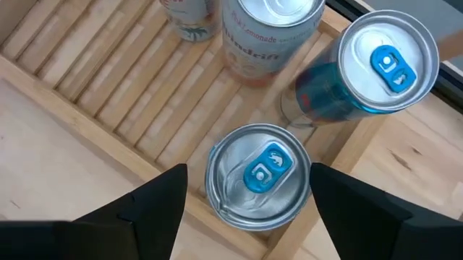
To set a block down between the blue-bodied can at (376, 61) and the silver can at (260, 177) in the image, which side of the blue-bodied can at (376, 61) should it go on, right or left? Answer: left
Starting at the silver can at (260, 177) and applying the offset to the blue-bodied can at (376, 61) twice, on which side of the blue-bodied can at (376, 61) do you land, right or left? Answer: right
